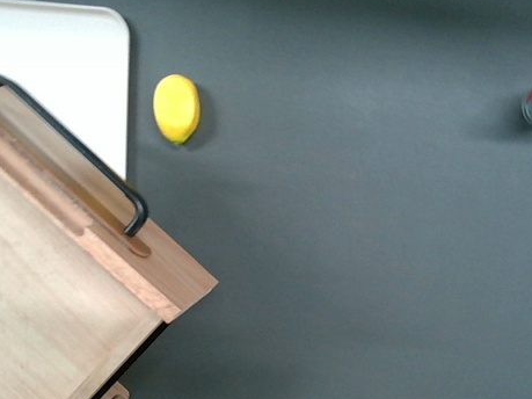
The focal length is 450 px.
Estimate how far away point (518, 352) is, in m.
0.648
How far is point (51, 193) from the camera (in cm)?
26.7
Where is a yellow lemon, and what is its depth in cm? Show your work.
Pixel: (175, 93)
Opposite edges: (176, 74), (176, 143)
Apparent size = 143 - 74 = 69 px
Physical size ~ 8.4 cm
Distance = focal length * physical size / apparent size = 450 * 8.4 / 69 = 54.8 cm
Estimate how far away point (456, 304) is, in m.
0.638
